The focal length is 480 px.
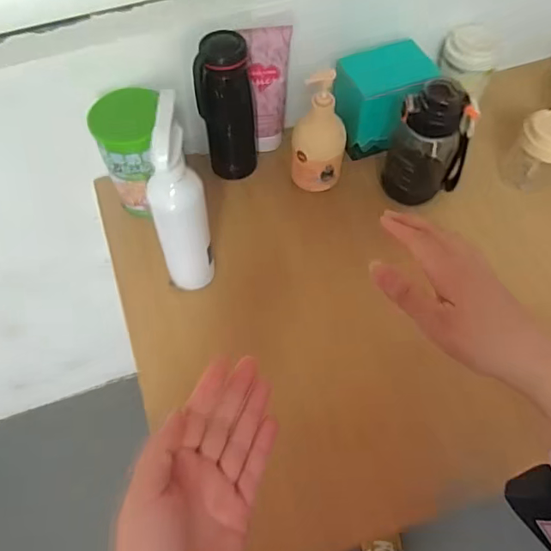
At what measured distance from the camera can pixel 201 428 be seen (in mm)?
299

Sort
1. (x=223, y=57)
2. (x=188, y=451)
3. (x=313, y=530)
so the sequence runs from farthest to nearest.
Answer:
1. (x=223, y=57)
2. (x=313, y=530)
3. (x=188, y=451)

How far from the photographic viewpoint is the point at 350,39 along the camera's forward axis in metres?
0.766

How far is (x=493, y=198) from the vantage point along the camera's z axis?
72.4 centimetres

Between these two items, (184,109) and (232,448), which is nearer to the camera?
(232,448)

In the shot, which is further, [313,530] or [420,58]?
[420,58]

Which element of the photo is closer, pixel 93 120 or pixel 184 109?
pixel 93 120

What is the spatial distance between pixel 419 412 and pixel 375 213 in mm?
334

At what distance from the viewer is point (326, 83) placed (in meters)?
0.603

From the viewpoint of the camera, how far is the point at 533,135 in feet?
2.179

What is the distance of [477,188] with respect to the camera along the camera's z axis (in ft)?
2.420

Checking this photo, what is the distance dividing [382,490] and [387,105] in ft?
1.694

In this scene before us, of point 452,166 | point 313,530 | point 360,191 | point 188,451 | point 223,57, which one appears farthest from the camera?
point 360,191

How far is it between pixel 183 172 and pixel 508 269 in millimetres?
460

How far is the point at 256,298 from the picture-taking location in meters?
0.672

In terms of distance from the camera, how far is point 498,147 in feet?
2.566

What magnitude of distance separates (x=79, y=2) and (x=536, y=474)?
2.266ft

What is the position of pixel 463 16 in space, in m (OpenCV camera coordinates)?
(0.277, -0.383, 0.755)

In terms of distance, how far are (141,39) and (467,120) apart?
0.425 metres

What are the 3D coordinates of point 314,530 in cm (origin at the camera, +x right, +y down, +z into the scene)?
(4.1, 27.8, 51.2)

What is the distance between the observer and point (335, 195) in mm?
780

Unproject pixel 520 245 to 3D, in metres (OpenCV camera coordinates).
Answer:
(0.337, -0.039, 0.687)

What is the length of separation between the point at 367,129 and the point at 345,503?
20.04 inches
